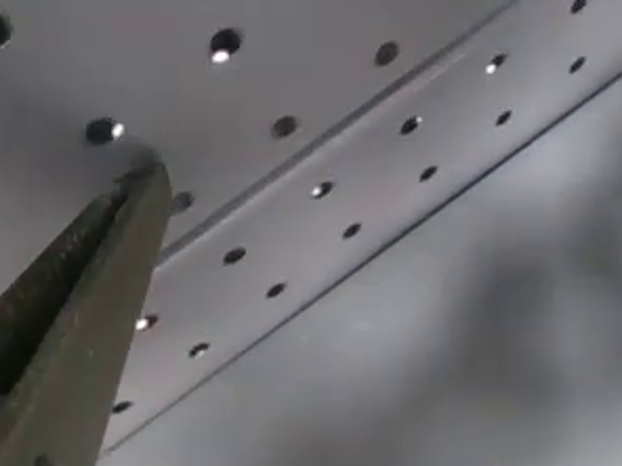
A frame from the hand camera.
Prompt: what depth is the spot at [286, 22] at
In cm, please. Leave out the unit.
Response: 11.3

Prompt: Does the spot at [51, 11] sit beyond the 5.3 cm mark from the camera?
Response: Yes.

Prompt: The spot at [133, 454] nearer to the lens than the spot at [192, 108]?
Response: No.

